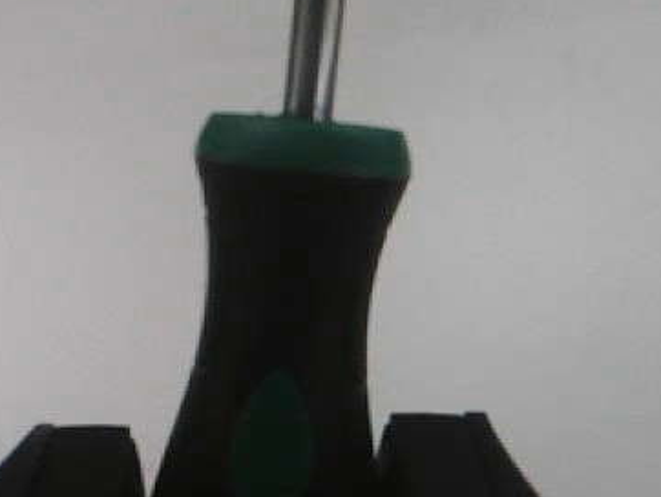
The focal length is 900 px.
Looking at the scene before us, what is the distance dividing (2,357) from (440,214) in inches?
8.67

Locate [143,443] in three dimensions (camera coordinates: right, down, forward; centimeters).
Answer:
(-7.9, 8.2, 37.4)

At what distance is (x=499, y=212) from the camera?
463mm

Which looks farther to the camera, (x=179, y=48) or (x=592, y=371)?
(x=179, y=48)

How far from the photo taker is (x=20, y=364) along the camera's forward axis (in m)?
0.382

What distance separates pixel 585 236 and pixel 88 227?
0.805 feet

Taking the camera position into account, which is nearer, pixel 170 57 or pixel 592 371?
pixel 592 371

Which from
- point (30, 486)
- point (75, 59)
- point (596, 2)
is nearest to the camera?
point (30, 486)

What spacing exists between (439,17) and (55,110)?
8.76 inches

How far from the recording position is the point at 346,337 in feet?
0.334

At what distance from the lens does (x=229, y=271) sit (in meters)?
0.100

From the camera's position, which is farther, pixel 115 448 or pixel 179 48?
pixel 179 48

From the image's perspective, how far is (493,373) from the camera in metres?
0.419

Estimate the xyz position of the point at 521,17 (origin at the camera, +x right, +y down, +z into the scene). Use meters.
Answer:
(0.109, -0.133, 0.532)

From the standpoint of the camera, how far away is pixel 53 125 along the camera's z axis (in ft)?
1.455

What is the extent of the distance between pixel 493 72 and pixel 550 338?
160 mm

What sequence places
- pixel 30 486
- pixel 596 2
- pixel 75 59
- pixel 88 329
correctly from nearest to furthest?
pixel 30 486, pixel 88 329, pixel 75 59, pixel 596 2

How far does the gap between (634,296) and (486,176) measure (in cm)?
9.2

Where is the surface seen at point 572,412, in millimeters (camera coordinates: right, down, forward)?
(108, 73, 416)

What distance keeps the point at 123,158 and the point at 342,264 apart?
0.360 meters

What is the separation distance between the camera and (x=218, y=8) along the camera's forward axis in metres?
0.499

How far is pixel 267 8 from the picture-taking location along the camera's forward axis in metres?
0.505

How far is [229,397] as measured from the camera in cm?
9.8
